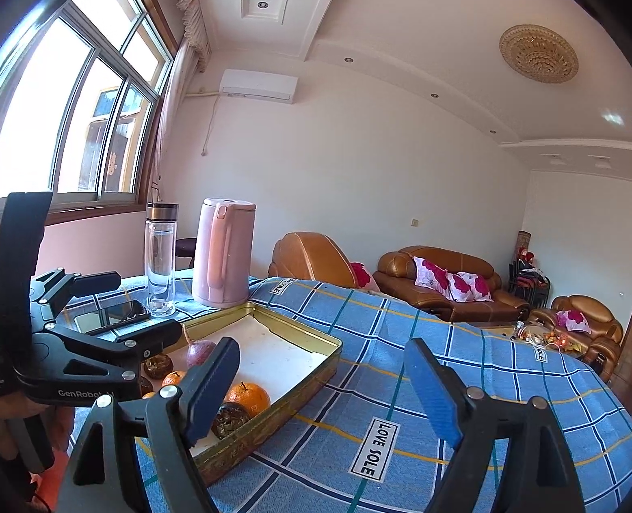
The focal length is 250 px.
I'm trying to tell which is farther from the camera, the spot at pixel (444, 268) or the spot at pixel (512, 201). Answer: the spot at pixel (512, 201)
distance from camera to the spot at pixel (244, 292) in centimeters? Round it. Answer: 55 cm
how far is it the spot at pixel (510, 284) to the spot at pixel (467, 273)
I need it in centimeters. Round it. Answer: 129 cm
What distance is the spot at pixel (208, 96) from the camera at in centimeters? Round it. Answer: 210 cm
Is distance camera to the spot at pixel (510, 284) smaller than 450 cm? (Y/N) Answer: Y
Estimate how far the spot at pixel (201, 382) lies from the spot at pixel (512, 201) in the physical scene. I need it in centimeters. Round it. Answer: 474 cm
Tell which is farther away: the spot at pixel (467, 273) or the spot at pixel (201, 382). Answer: the spot at pixel (467, 273)
